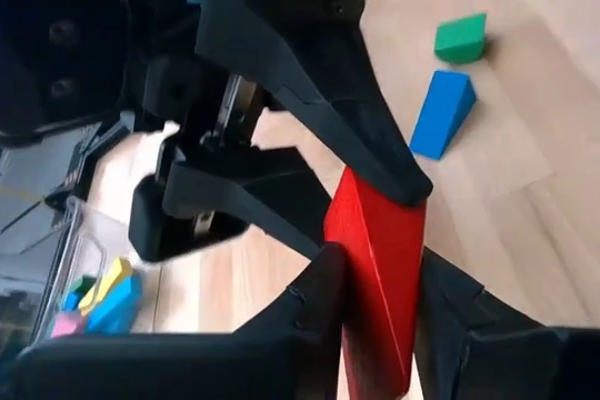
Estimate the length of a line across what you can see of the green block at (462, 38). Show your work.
Actual size ≈ 3.8 cm
Edges: (436, 38), (483, 38)
Apparent size = 483 - 436 = 47 px
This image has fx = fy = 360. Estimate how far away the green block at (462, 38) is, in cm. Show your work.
Distance = focal length × actual size / apparent size = 360 × 3.8 / 47 = 29.1 cm
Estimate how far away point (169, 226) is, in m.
0.166
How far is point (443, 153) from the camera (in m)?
0.274
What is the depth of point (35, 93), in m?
0.110
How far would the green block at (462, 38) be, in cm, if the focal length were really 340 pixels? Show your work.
Distance = focal length × actual size / apparent size = 340 × 3.8 / 47 = 27.5 cm
